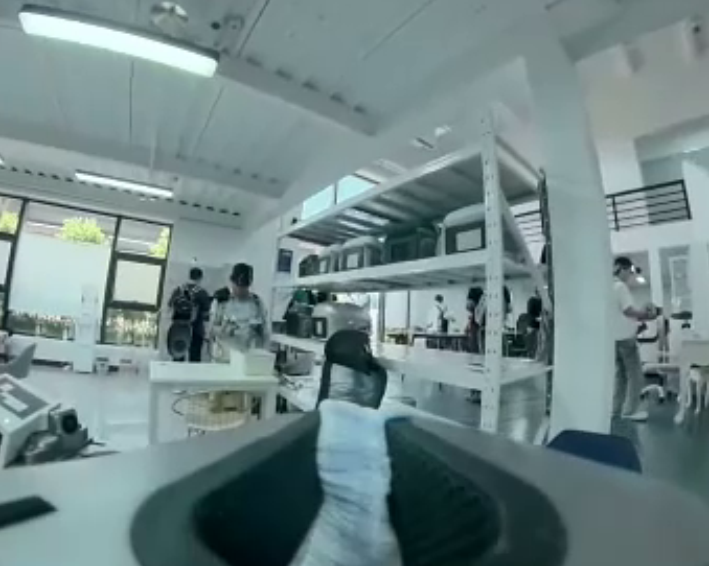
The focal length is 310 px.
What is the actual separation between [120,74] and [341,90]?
1.83 m

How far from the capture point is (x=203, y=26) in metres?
1.54

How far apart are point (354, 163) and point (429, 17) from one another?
1482 millimetres

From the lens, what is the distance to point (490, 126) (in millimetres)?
1056

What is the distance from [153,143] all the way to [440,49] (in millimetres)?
2975

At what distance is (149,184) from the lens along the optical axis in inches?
134.01

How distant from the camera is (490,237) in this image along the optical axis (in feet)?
3.36

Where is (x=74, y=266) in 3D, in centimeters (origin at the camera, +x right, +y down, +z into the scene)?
(-436.7, -20.0, 399.3)

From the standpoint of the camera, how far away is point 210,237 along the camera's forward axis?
190.91 inches

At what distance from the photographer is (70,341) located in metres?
3.88

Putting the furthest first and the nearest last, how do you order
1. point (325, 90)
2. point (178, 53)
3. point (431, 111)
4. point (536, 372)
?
point (325, 90) → point (431, 111) → point (178, 53) → point (536, 372)

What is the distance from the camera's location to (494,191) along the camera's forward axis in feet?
3.37

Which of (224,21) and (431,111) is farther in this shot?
(431,111)

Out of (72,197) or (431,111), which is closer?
(431,111)

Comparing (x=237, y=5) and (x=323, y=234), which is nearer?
(x=237, y=5)

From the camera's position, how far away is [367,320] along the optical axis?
7.341 ft

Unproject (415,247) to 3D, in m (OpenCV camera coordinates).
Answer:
(0.287, -0.167, 1.472)

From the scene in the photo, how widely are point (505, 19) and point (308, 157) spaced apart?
244.5 centimetres

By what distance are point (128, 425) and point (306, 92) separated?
3.59m

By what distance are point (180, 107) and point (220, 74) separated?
0.93 meters

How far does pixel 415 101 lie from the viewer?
2.09 meters

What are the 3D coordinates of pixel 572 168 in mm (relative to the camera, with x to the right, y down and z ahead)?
(972, -502, 1193)

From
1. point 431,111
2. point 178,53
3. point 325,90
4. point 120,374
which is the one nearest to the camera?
point 178,53
